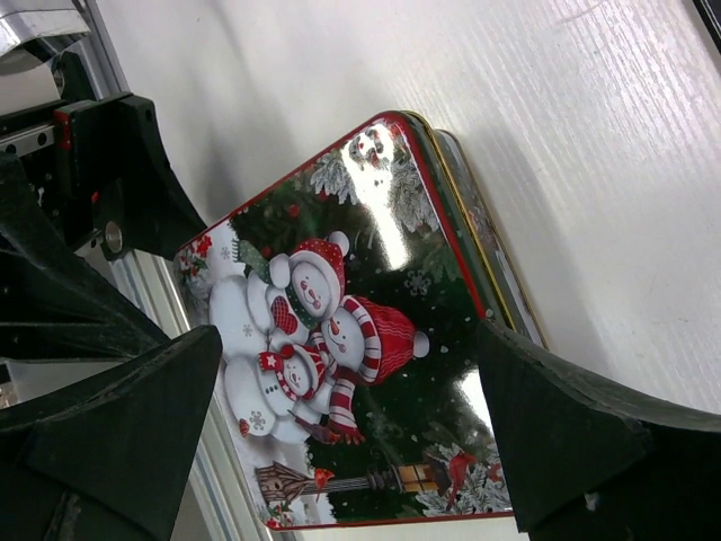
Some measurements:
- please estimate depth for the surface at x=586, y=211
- 18.7 cm
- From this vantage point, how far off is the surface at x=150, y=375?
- 10.0 cm
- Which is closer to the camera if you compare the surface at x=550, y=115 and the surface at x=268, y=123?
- the surface at x=550, y=115
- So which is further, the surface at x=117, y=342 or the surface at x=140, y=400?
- the surface at x=117, y=342
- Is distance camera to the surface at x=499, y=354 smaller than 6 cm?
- no
